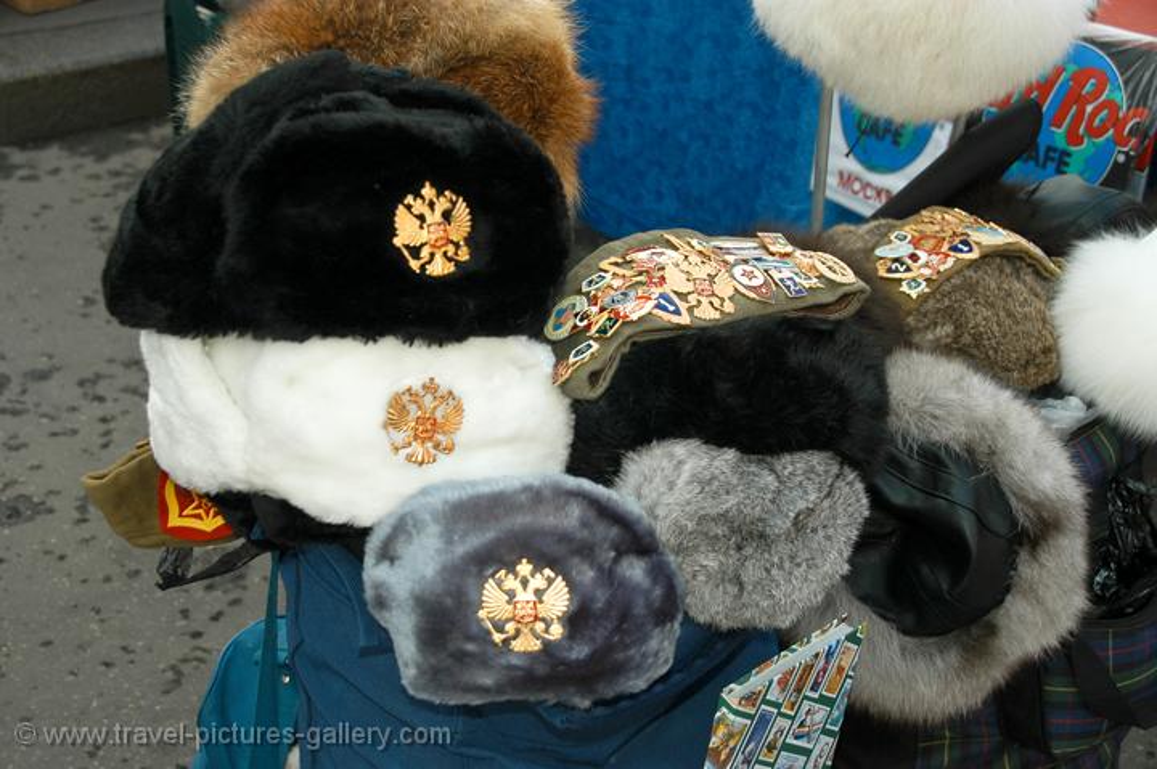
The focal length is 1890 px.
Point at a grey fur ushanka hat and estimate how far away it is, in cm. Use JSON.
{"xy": [523, 591], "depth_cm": 107.8}
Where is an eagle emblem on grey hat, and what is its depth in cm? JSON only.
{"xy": [524, 607], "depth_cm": 107.7}
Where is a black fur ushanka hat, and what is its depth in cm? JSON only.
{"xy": [344, 215], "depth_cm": 106.8}
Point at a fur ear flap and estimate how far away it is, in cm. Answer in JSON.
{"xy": [748, 527], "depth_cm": 112.0}
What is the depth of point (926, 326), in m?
1.28
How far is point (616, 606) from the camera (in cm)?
109.3
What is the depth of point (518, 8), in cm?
119.5
